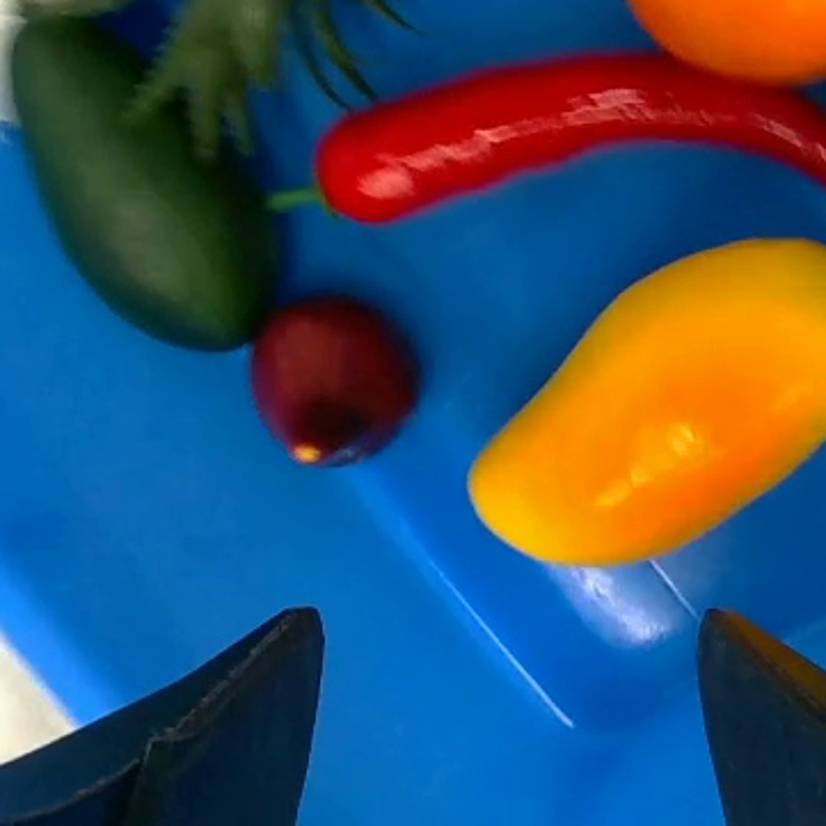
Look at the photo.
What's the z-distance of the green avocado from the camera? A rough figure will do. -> 25 centimetres
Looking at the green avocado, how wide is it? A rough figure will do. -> 5 centimetres
